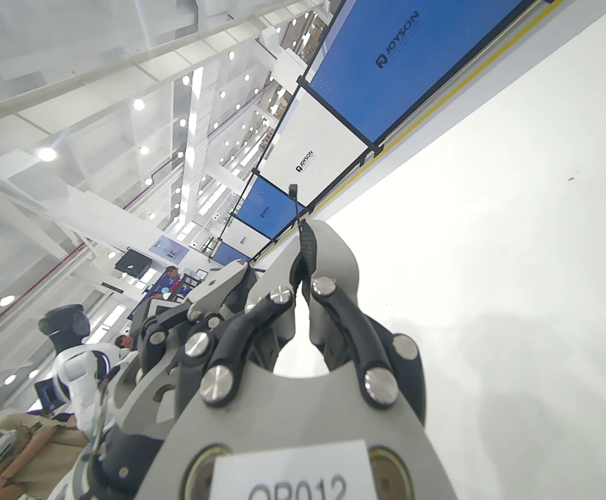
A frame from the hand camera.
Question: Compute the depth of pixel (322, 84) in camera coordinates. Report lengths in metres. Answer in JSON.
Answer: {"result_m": 2.06}

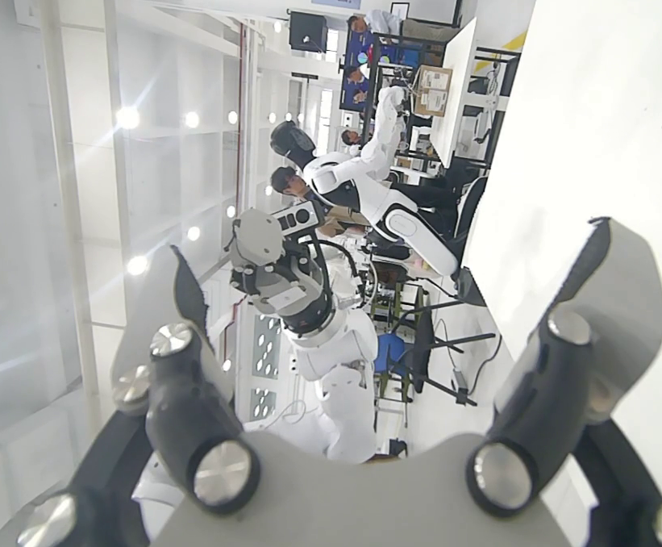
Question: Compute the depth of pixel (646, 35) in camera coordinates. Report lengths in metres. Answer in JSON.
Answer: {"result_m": 0.23}

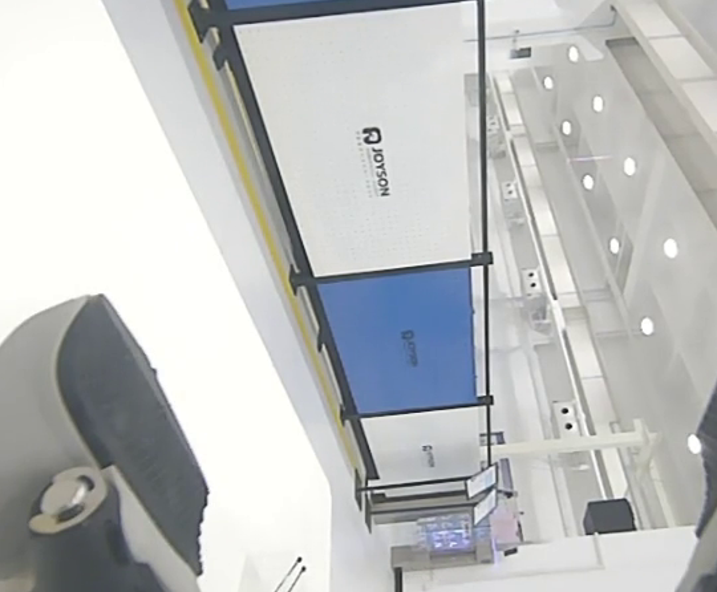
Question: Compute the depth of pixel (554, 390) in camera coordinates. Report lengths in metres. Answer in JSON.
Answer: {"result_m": 6.14}

